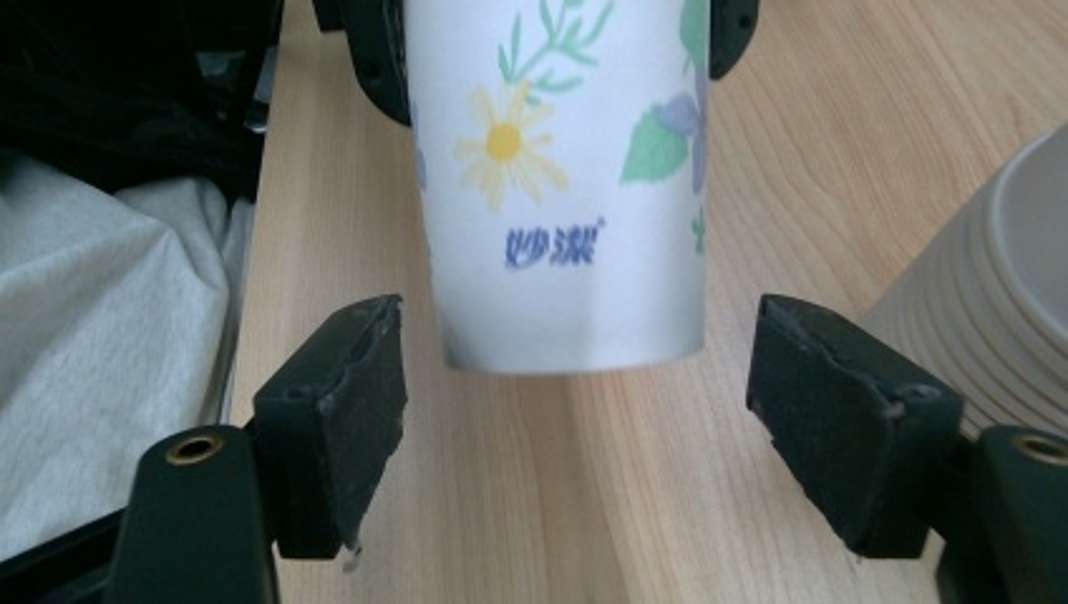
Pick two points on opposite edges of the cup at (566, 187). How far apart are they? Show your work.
True size ≈ 5.1 cm
Edges: (419, 187), (706, 187)
Size in pixels = 706 − 419 = 287 px
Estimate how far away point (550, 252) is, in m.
0.09
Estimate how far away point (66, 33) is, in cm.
27.8
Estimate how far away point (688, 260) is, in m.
0.10
